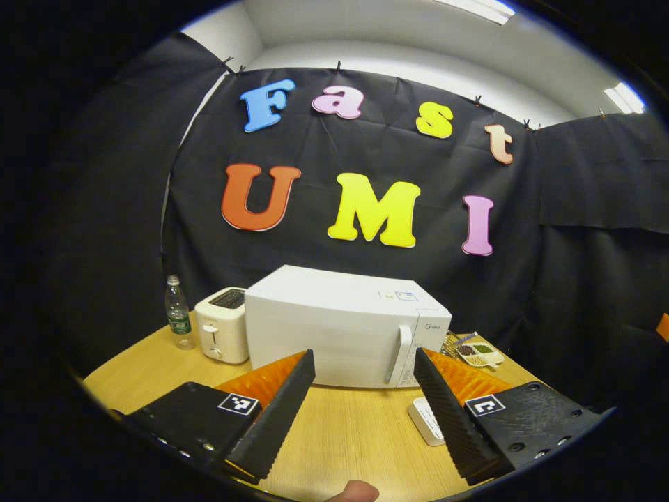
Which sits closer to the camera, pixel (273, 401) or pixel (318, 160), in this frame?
pixel (273, 401)
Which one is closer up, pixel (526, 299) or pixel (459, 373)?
pixel (459, 373)
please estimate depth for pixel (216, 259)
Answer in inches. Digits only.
30.4
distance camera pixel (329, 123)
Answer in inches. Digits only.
30.1
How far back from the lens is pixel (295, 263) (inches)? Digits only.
31.8
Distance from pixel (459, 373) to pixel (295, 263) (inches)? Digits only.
29.5
